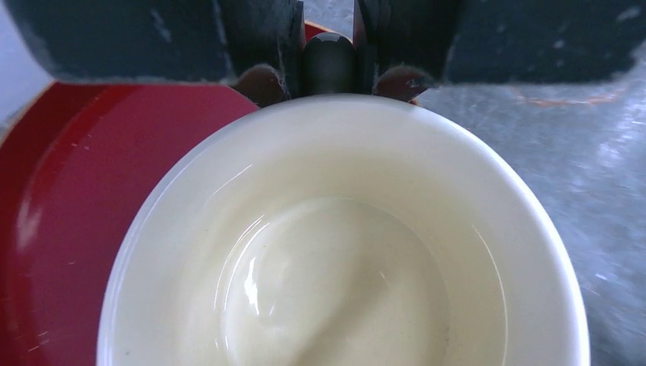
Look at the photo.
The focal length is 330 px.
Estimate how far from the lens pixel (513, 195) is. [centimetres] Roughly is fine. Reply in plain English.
Around 8 cm.
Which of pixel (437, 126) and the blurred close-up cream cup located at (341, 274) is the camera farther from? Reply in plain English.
The blurred close-up cream cup located at (341, 274) is deeper.
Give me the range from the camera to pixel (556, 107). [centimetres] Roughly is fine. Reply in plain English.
Depth: 24 cm.
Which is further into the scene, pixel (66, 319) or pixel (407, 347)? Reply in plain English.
pixel (66, 319)
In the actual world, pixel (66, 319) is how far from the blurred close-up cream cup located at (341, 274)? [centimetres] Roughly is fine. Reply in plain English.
Straight line: 19 cm.
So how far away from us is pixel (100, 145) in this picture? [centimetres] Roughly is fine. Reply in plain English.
It's roughly 24 cm from the lens.
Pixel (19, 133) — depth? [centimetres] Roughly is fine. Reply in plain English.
Its depth is about 22 cm.
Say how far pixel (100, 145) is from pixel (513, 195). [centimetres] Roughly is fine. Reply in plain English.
Roughly 27 cm in a straight line.
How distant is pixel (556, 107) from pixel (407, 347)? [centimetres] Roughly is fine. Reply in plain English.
Estimated: 22 cm.
